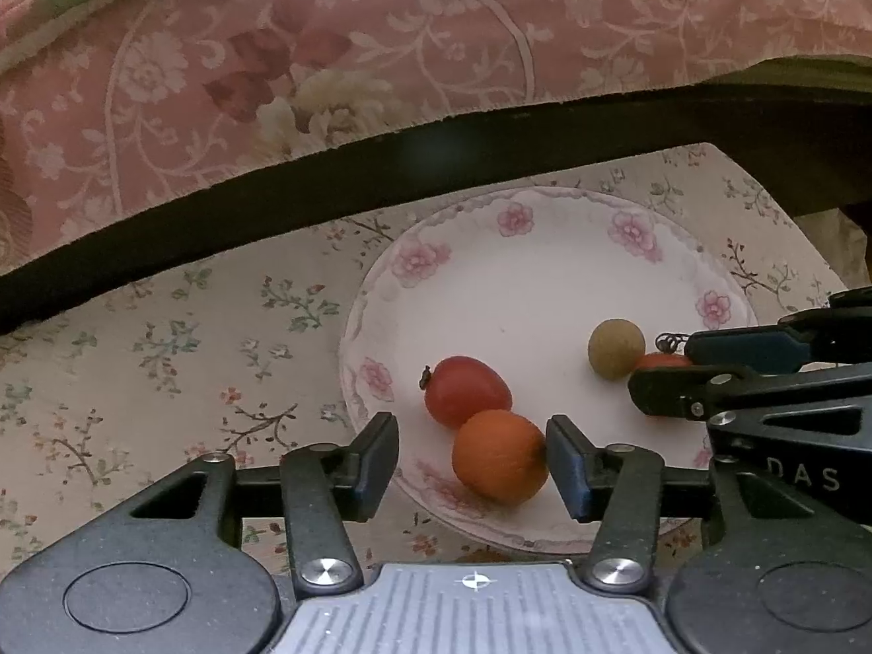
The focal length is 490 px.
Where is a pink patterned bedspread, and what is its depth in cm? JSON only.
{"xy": [236, 63], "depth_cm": 21.2}
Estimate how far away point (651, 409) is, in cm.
17.2
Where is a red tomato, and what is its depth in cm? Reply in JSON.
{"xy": [463, 388], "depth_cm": 18.9}
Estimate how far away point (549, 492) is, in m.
0.183
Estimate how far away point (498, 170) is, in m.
0.302
